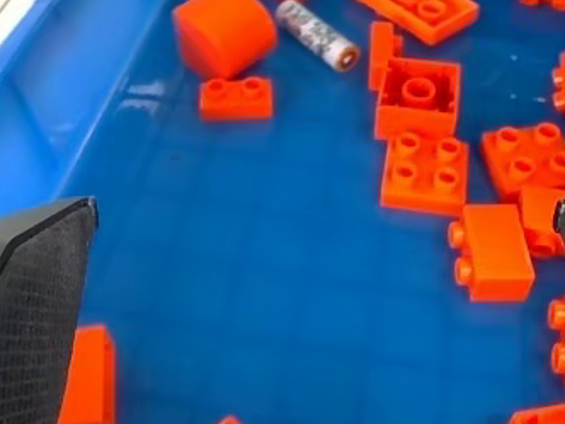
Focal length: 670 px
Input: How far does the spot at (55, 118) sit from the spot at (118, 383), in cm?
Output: roughly 10.4 cm
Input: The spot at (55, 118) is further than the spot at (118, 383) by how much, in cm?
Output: roughly 3.8 cm
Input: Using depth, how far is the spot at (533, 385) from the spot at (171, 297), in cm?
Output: roughly 12.0 cm
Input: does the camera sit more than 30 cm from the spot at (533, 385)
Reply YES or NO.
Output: NO
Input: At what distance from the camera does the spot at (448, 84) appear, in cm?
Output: roughly 27.0 cm
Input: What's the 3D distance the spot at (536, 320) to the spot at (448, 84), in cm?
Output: roughly 10.2 cm
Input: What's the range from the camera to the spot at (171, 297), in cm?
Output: roughly 23.4 cm
